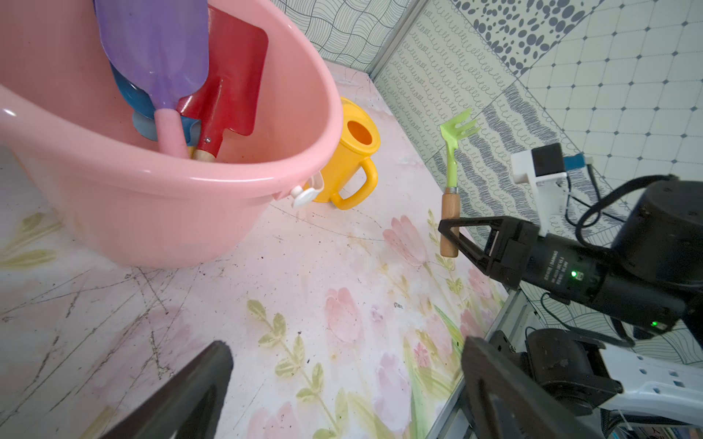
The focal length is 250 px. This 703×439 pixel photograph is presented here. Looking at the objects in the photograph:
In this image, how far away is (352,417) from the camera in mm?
268

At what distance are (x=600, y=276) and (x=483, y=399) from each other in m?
0.238

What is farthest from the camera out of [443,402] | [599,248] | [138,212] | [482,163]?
[482,163]

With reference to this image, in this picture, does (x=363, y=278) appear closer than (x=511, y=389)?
No

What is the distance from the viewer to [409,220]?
0.514 metres

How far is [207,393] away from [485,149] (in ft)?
2.385

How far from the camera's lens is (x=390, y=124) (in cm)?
68.8

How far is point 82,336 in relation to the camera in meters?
0.189

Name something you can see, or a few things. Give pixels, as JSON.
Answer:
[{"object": "rake", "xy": [452, 152]}]

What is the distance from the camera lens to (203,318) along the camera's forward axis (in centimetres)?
23.7

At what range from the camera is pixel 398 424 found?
0.959ft

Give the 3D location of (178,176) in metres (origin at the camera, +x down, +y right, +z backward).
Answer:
(-0.015, -0.070, -0.103)

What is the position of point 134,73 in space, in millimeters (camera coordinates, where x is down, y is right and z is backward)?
(-99, -160, -184)

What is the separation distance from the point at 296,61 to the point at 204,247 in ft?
0.577

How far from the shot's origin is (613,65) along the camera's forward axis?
465 mm

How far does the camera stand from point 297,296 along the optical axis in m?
0.299

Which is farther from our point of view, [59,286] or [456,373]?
[456,373]

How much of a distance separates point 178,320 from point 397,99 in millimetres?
792
